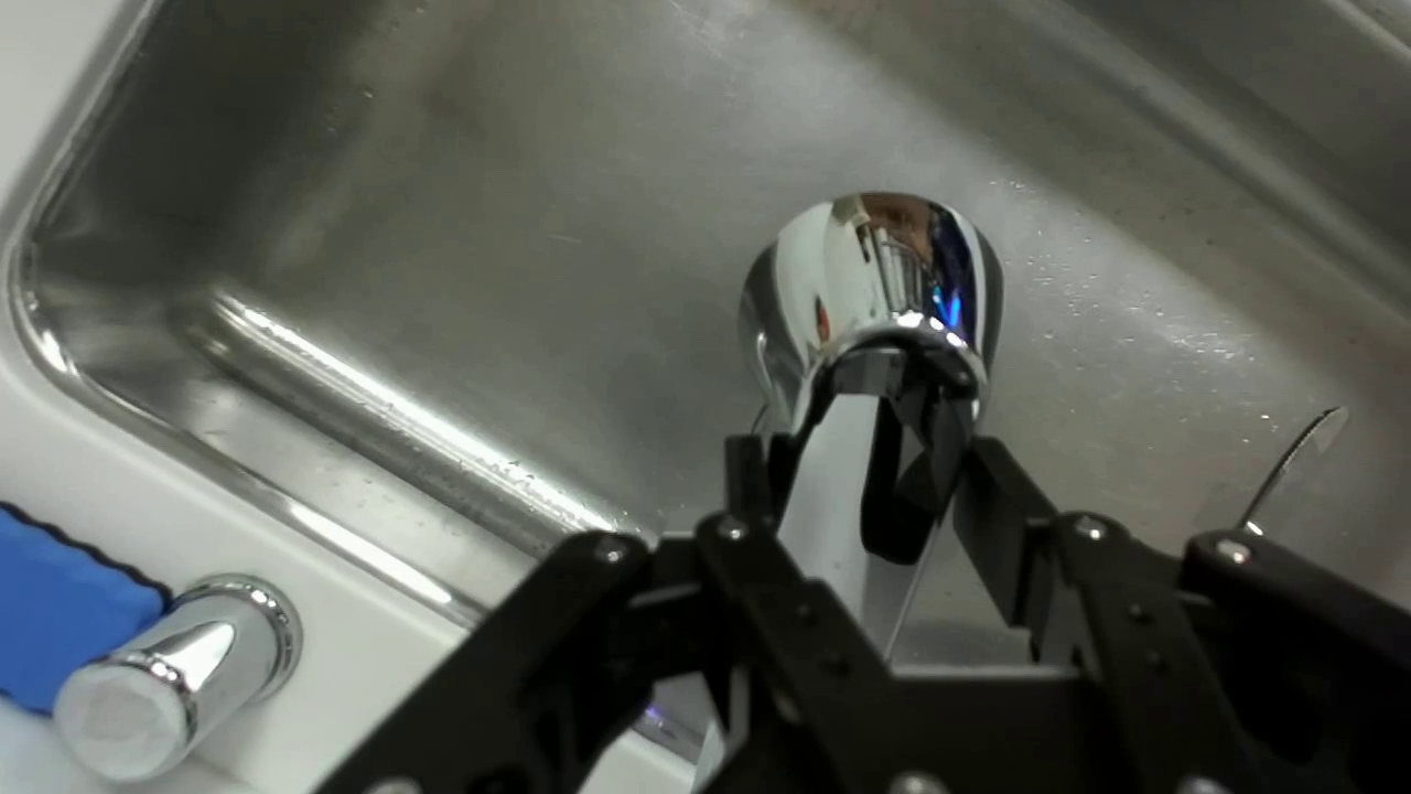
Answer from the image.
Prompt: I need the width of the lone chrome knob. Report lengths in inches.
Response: 1.6

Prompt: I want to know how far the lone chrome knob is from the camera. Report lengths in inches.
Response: 10.5

